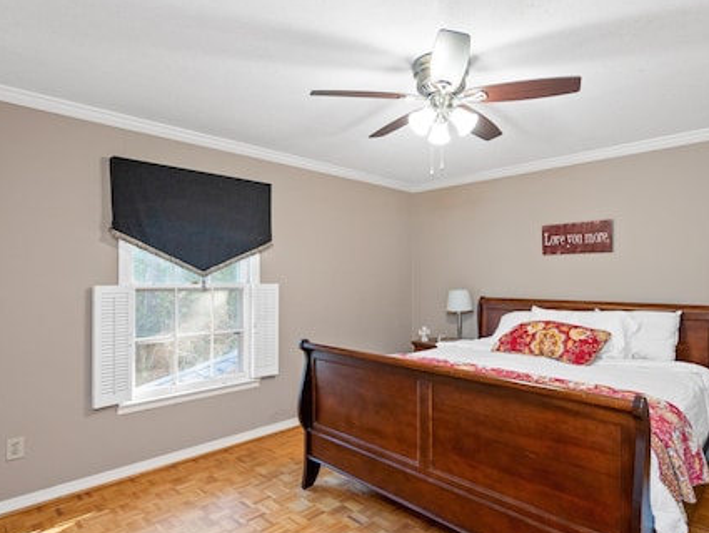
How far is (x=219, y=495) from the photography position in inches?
109

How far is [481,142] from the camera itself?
3.44 metres

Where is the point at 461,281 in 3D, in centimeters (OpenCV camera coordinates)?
(113, 17, 455)

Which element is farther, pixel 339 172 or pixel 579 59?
pixel 339 172

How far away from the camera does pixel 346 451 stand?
260 cm

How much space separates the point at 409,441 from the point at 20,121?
2.87m

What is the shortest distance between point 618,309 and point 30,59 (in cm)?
397

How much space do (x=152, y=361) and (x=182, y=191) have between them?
1238mm

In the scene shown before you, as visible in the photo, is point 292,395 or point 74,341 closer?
point 74,341

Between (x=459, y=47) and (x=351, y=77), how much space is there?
33.8 inches

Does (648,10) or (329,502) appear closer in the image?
(648,10)

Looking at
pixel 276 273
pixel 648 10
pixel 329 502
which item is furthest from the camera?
pixel 276 273

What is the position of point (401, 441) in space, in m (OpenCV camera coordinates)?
(0.26, 0.93, 2.29)

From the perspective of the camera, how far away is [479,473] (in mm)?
1895

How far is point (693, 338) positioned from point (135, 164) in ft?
13.2

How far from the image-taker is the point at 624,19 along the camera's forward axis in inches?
71.2

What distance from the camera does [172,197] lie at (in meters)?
3.33

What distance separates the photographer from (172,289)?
11.1 ft

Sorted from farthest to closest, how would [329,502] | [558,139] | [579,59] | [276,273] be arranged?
[276,273], [558,139], [329,502], [579,59]

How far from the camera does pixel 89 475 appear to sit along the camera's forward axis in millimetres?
2943

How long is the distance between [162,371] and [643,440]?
307cm

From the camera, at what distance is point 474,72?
234 centimetres

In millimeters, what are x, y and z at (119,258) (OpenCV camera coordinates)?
(-1525, -40, 3114)
